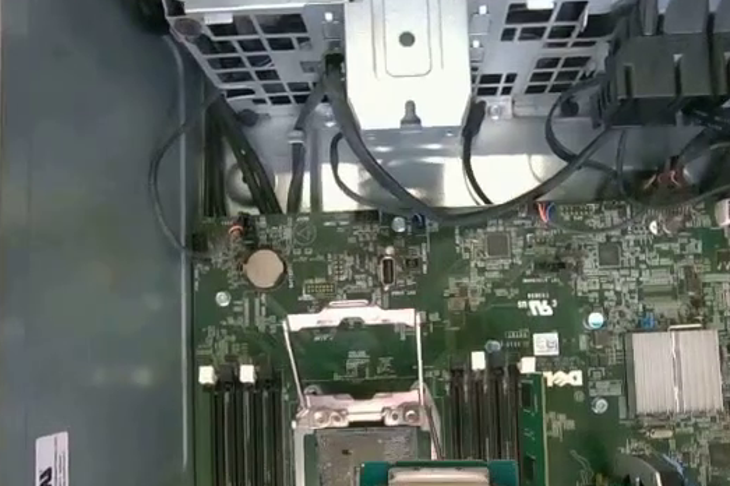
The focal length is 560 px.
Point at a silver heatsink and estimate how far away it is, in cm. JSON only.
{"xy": [674, 374], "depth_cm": 27.5}
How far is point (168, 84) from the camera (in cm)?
27.7
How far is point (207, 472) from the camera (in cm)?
28.6
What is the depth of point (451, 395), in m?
0.283
